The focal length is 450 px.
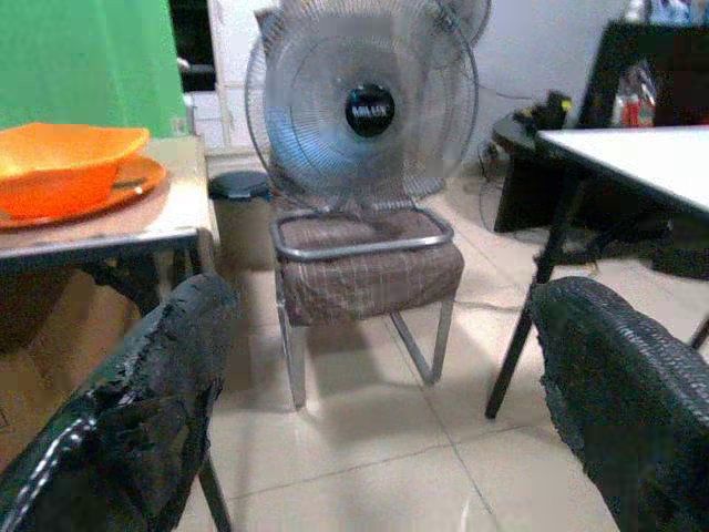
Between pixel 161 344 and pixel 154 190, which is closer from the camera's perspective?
pixel 161 344

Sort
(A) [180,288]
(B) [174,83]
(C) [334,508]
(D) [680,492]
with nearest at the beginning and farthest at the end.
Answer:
(D) [680,492], (A) [180,288], (B) [174,83], (C) [334,508]

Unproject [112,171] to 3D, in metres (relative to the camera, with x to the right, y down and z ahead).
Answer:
(-0.227, -0.085, 0.422)

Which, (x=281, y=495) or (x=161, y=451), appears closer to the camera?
(x=161, y=451)

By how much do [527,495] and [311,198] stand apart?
2.498ft

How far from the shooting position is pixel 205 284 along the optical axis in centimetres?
9.1

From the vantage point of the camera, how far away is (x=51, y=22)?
592mm

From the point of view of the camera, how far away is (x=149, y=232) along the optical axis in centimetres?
42.2

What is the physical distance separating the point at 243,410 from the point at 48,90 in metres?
0.749

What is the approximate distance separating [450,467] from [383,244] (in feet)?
1.564

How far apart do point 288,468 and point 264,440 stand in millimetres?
92

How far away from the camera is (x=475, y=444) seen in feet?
3.139

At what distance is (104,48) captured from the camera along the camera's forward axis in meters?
0.616

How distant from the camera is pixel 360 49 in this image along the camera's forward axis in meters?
0.796

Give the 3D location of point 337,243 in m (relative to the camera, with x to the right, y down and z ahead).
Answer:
(-0.034, -0.038, 0.935)

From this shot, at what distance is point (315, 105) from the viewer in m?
0.812

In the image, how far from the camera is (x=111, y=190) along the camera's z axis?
0.452 meters

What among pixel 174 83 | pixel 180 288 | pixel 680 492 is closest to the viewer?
pixel 680 492

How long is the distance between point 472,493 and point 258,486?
16.71 inches

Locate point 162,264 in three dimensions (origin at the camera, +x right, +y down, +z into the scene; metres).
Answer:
(-0.217, 0.003, 0.510)

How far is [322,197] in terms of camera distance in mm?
1012
